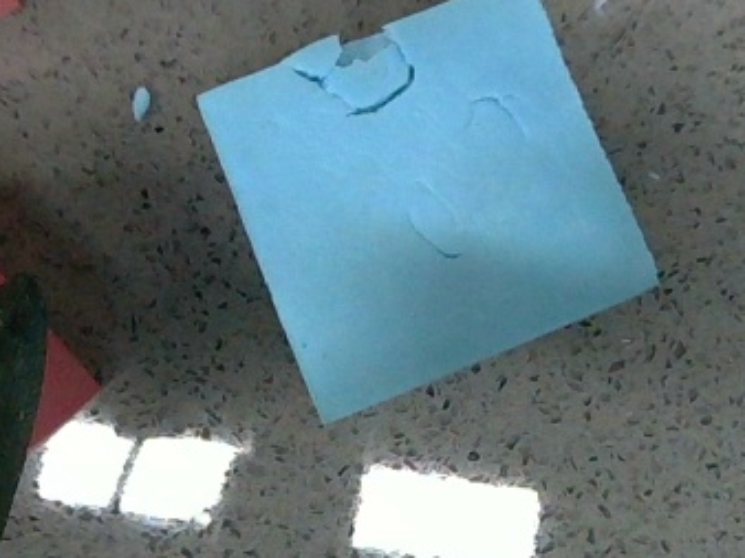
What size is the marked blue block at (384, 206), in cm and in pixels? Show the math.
Actual size ≈ 5.9 cm
Endpoints: (258, 259), (590, 122)
Apparent size = √((590 - 258)² + (259 - 122)²) = 359 px
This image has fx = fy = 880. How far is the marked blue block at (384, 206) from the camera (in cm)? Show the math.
Depth = focal length · actual size / apparent size = 880 · 5.9 / 359 = 14.5 cm
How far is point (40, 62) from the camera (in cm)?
20.2
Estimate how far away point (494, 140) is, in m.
0.14
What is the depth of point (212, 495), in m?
0.19
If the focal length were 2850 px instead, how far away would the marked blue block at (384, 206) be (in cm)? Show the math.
Depth = focal length · actual size / apparent size = 2850 · 5.9 / 359 = 46.8 cm
